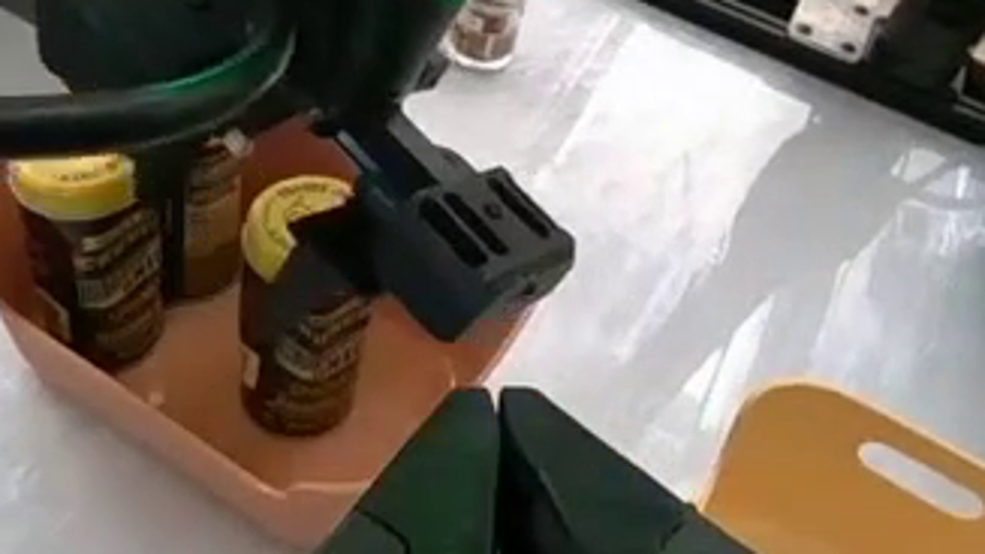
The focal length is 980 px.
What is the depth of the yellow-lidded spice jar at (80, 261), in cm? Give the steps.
True span ≈ 4.8 cm
Opposite edges: (35, 273), (161, 242)
Span in the image = √((161 - 35)² + (273 - 242)²) = 130 px
Distance = focal length × true span / span in the image = 980 × 4.8 / 130 = 36.2 cm
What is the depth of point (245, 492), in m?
0.344
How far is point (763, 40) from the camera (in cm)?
65.6
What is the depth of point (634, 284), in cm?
50.0
